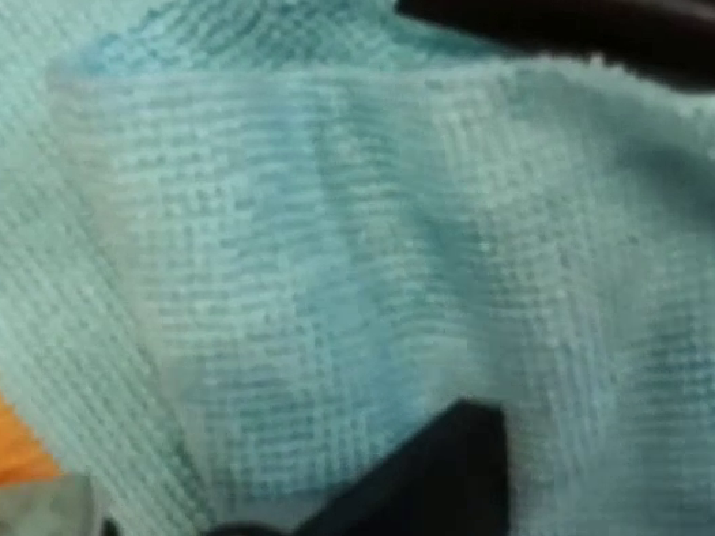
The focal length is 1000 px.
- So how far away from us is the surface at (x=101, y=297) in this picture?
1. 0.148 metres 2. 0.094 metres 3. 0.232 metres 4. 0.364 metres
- 1.
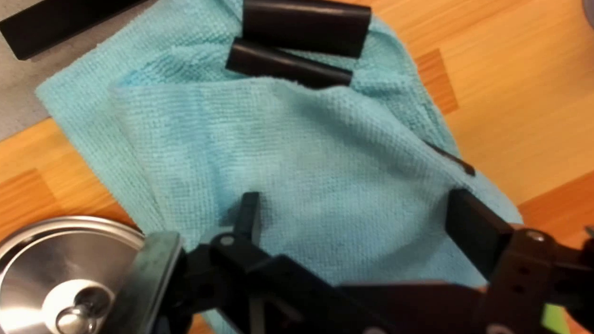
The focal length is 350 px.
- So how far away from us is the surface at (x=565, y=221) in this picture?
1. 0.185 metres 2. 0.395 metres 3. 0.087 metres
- 1.
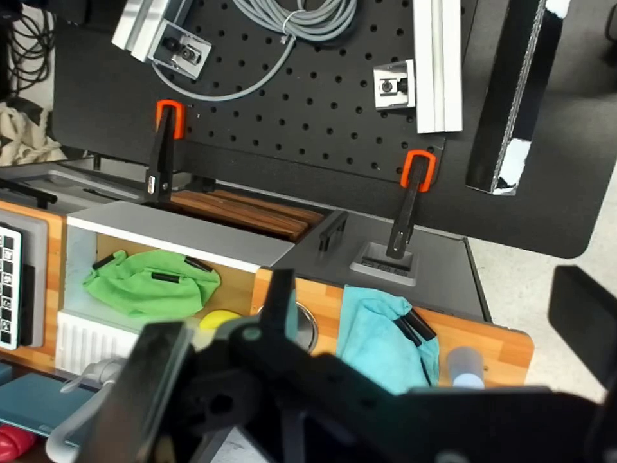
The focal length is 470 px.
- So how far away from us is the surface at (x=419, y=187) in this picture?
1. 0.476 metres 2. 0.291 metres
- 1.
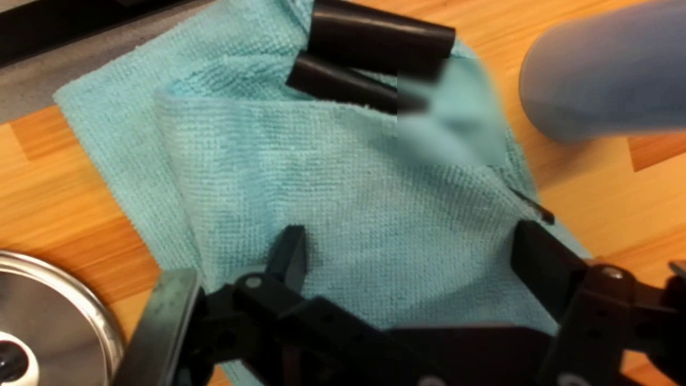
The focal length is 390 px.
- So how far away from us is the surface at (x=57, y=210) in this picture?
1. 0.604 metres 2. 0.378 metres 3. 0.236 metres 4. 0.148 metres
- 4.
